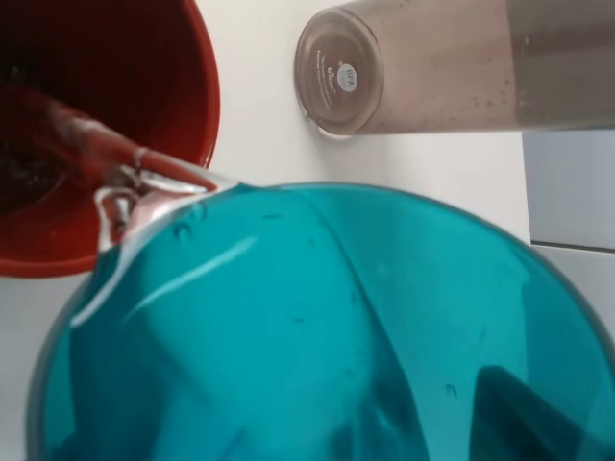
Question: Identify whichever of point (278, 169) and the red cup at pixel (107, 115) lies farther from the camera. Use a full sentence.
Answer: Given point (278, 169) and the red cup at pixel (107, 115), the farther one from the lens is point (278, 169).

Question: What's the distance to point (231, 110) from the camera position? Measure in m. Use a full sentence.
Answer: From where the picture was taken, point (231, 110) is about 0.254 metres away.

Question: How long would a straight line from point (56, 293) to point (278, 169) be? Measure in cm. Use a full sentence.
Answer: In the real scene, point (56, 293) and point (278, 169) are separated by 11.0 centimetres, point to point.

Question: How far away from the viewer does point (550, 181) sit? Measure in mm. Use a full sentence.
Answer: Point (550, 181) appears at a camera distance of 571 millimetres.

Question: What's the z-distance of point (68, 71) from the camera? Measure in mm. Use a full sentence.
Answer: The z-distance from the camera to point (68, 71) is 199 millimetres.

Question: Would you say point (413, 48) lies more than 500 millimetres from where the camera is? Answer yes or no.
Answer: No

